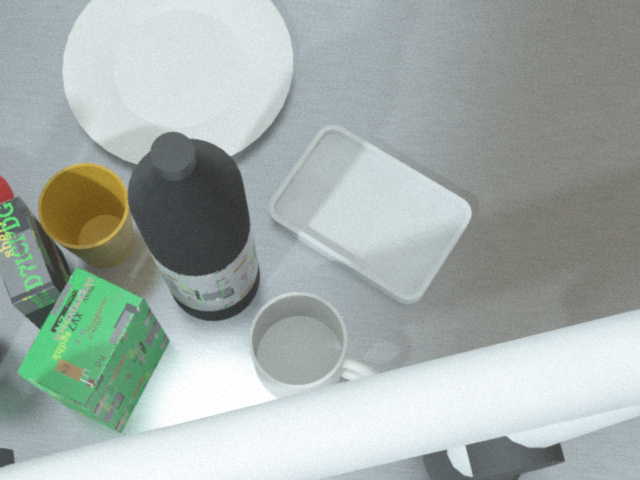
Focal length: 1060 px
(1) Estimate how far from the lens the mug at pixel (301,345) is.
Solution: From the viewpoint of this photo, the mug at pixel (301,345) is 99.8 cm away.
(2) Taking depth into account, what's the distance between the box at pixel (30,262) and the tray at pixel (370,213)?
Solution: The estimated distance from the tray at pixel (370,213) to the box at pixel (30,262) is 33.9 cm.
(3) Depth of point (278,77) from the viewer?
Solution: Point (278,77) is at a depth of 107.4 cm.
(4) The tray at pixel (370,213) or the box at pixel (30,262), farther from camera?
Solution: For the tray at pixel (370,213) versus the box at pixel (30,262), the deeper object is the tray.
